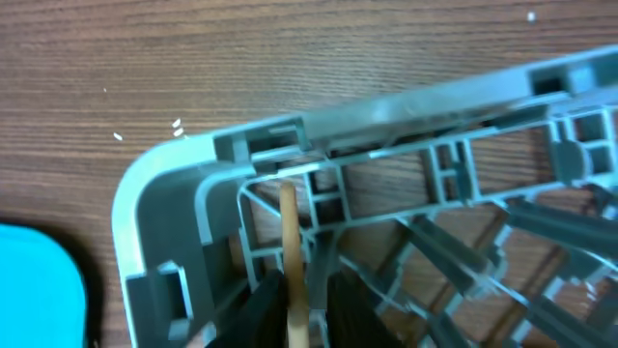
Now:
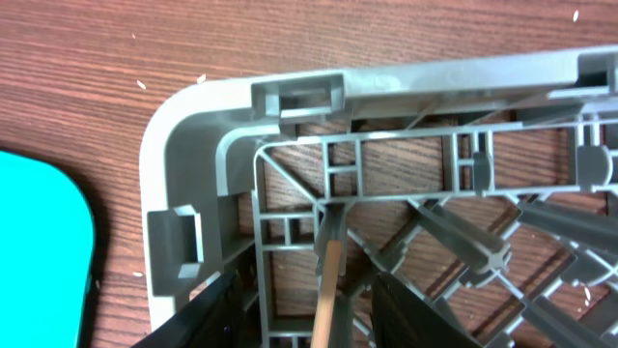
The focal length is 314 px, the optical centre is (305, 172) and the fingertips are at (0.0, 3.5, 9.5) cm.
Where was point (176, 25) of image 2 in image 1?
[145, 74]
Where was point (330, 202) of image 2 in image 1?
[319, 231]
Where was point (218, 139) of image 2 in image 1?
[195, 188]
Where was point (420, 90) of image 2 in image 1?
[381, 122]
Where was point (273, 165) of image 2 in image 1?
[258, 201]
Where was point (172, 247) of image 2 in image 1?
[159, 307]
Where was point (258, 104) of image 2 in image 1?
[227, 153]
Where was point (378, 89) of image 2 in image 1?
[339, 127]
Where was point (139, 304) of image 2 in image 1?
out of view
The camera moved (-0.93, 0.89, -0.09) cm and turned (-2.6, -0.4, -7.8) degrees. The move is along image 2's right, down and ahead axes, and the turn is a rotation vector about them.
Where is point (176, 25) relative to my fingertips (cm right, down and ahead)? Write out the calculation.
Match in image 1: (145, 74)
Lens distortion: small
Without the rotation = (145, 74) rotated by (2.6, 0.4, 7.8) degrees = (161, 37)
Disparity in x = 161 - 176 = -15 px
Pixels from centre = 161 - 305 = -144 px
Depth = (focal length * move right - pixels from centre * move ahead) / disparity = (314 * (-0.93) - (-144) * (-0.09)) / (-15) = (-292.02 - 12.96) / (-15) = -304.98 / (-15) = 20.3 cm
Right of the camera ~ -8.5 cm
Down from the camera ~ -9.6 cm
Offset = (right, down, depth) - fingertips = (-8.5, -9.6, 20.3) - (0.0, 3.5, 9.5) = (-8.5, -13.1, 10.8) cm
If I closed now, would that point be between the fingertips? no
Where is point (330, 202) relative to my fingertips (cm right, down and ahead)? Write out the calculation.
Match in image 1: (319, 231)
Lens distortion: small
Without the rotation = (319, 231) rotated by (2.6, 0.4, 7.8) degrees = (314, 218)
Disparity in x = 314 - 330 = -16 px
Pixels from centre = 314 - 305 = 9 px
Depth = (focal length * move right - pixels from centre * move ahead) / disparity = (314 * (-0.93) - 9 * (-0.09)) / (-16) = (-292.02 - (-0.81)) / (-16) = -291.21 / (-16) = 18.2 cm
Right of the camera = (x - centre x) * depth / focal length = (330 - 305) * 18.2 / 314 = 1.4 cm
Down from the camera = (y - centre y) * depth / focal length = (202 - 172) * 18.2 / 314 = 1.7 cm
Offset = (right, down, depth) - fingertips = (1.4, 1.7, 18.2) - (0.0, 3.5, 9.5) = (1.4, -1.8, 8.7) cm
If I closed now, would that point be between the fingertips? no
